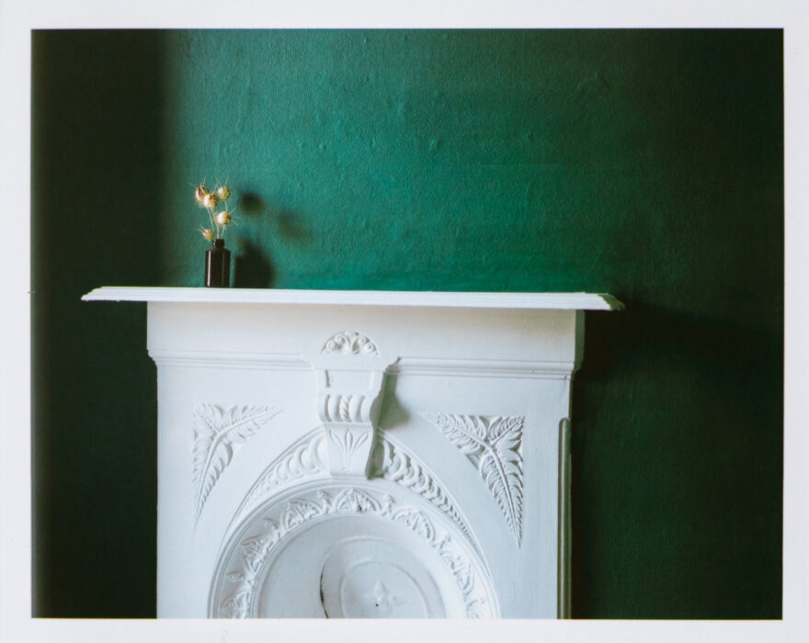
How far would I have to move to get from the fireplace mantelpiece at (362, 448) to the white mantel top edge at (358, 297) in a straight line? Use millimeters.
approximately 298 mm

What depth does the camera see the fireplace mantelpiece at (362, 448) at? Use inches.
approximately 51.2 in

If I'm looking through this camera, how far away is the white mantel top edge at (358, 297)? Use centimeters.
approximately 118.2 cm

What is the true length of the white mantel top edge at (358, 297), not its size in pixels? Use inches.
approximately 35.4 in

